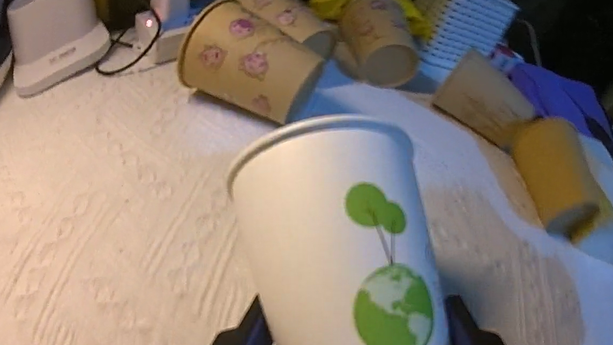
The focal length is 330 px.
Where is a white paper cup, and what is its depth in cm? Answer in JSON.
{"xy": [351, 290], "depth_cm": 8.5}
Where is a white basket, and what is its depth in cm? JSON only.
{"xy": [466, 16], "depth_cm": 31.2}
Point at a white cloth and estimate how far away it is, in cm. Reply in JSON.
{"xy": [86, 249], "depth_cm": 12.3}
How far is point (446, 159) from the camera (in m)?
0.25
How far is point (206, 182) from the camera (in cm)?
17.2
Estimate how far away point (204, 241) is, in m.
0.15
